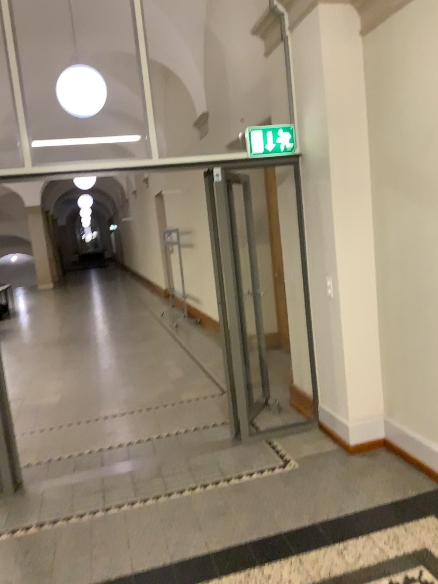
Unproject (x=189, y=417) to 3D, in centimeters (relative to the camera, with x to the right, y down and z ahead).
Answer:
(-26, 118, 433)

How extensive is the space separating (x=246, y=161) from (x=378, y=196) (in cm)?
96

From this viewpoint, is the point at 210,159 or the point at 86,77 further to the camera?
the point at 86,77

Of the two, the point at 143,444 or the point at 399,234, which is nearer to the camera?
the point at 399,234

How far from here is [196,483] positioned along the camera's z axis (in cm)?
319

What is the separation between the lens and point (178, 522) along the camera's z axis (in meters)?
2.79

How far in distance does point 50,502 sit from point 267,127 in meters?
3.09

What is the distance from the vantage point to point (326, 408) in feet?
12.5

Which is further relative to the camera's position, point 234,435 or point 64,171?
point 234,435

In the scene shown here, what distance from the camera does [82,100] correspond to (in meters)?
4.74

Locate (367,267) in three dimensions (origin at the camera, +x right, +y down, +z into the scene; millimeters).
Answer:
(1030, -129, 3336)

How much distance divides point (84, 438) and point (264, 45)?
343 cm

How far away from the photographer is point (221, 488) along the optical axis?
310 centimetres

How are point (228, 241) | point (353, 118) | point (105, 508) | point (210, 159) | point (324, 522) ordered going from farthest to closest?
point (228, 241) > point (210, 159) > point (353, 118) > point (105, 508) > point (324, 522)

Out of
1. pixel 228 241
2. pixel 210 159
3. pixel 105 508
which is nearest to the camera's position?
pixel 105 508

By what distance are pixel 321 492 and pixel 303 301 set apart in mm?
1521

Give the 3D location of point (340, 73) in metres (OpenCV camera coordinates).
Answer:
(0.80, -1.39, 3.17)

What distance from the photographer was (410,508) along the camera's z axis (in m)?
2.70

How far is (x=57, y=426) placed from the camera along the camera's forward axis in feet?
14.5

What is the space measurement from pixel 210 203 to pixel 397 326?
157cm

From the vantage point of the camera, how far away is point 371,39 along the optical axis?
10.1ft

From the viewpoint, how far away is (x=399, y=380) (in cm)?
323

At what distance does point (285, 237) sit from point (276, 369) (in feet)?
5.10
